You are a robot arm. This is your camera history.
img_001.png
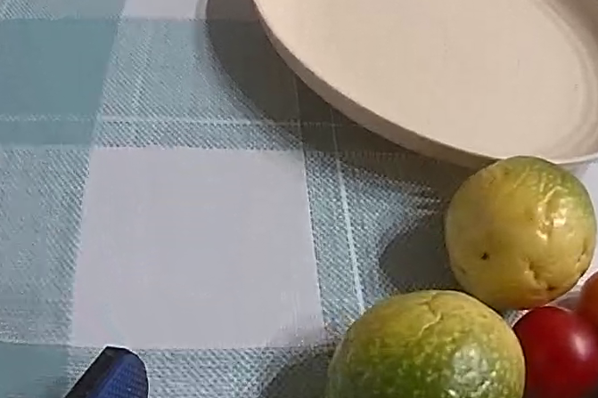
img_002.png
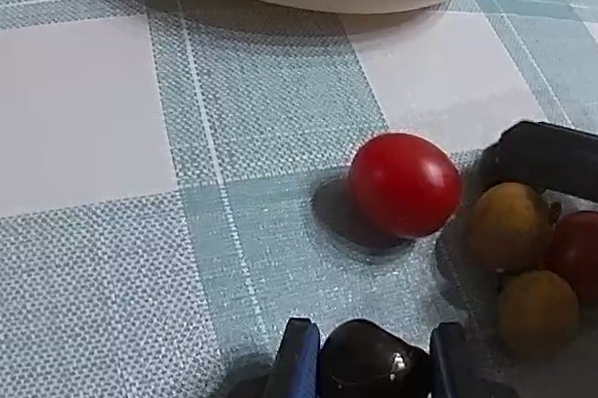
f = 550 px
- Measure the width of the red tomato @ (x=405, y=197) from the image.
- 0.035 m
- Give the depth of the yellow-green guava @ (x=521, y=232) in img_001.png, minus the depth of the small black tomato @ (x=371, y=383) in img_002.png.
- 0.043 m
